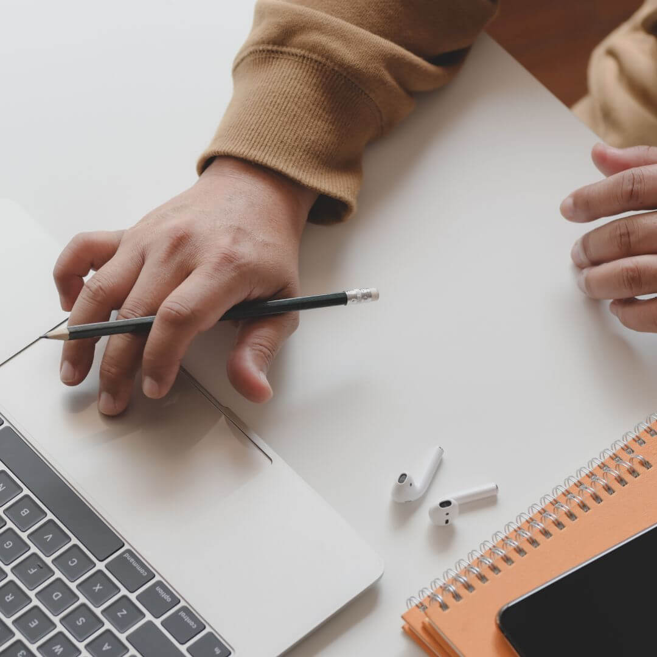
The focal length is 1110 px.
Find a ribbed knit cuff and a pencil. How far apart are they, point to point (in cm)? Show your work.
Ribbed knit cuff: at (300, 125), depth ≈ 62.2 cm
Pencil: at (230, 314), depth ≈ 57.2 cm
Offset in the image plane ≈ 11.2 cm
Depth offset = 62.2 - 57.2 = 5.0 cm
Total distance = √(offset in the image plane² + depth offset²) = √(11.2² + 5.0²) = 12.3 cm
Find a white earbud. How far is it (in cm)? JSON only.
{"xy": [456, 500], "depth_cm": 55.2}
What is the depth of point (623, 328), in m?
0.61
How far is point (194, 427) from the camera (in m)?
0.55
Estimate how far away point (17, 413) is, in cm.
54.6
